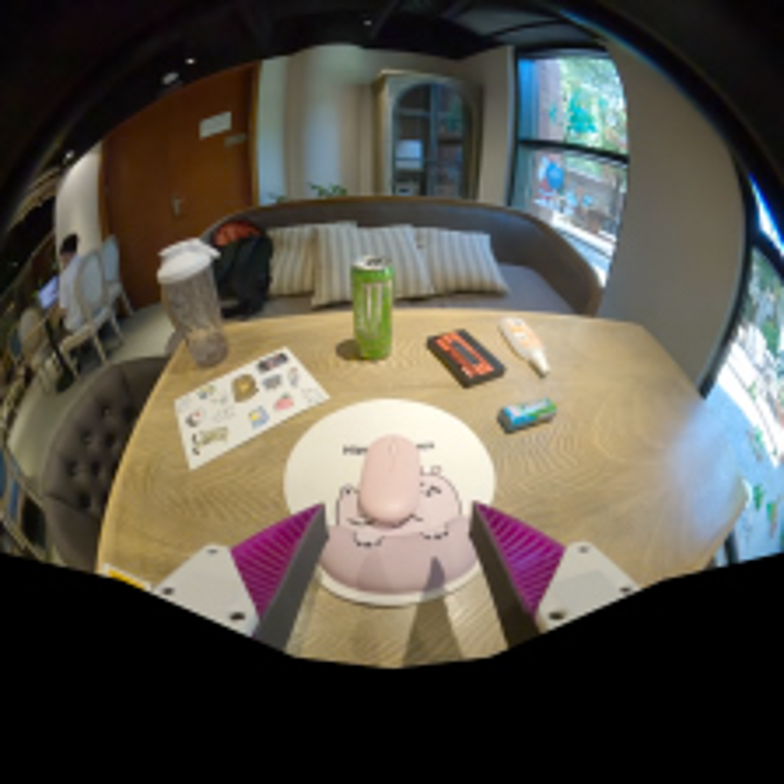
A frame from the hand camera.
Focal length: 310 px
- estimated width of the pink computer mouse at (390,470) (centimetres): 5.8
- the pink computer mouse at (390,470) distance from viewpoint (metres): 0.319
